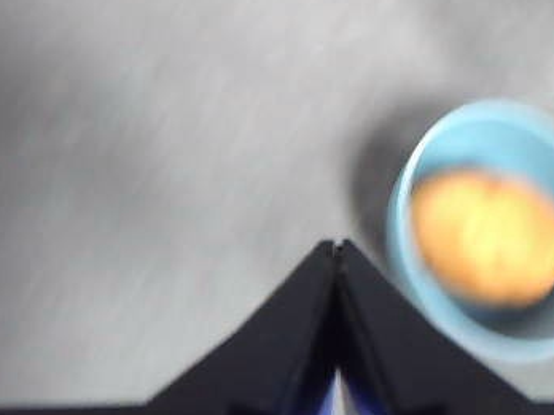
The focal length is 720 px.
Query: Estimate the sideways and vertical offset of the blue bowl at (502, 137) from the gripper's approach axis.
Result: To line the gripper up with the blue bowl at (502, 137) in its own frame, it should move 8.9 cm to the right and 7.4 cm down.
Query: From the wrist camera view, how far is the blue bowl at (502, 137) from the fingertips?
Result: Straight-line range from the fingertips to the blue bowl at (502, 137): 28.0 cm.
